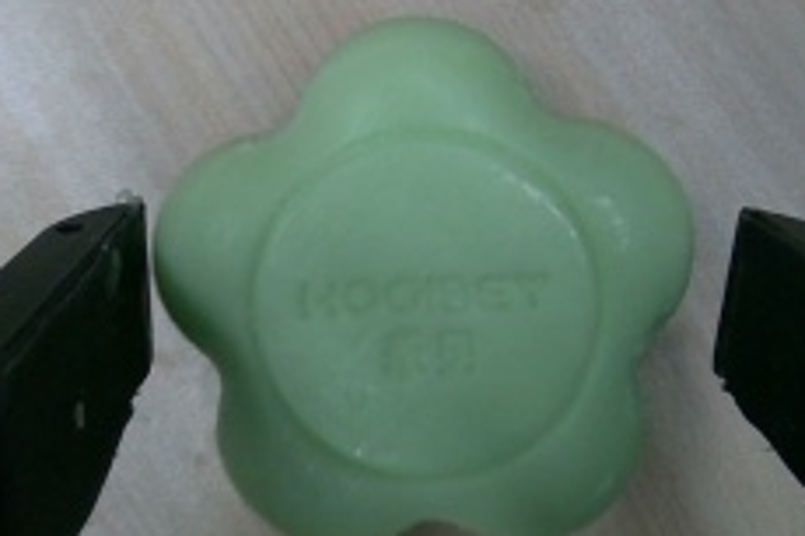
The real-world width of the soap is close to 6 cm.
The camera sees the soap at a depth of 8 cm.
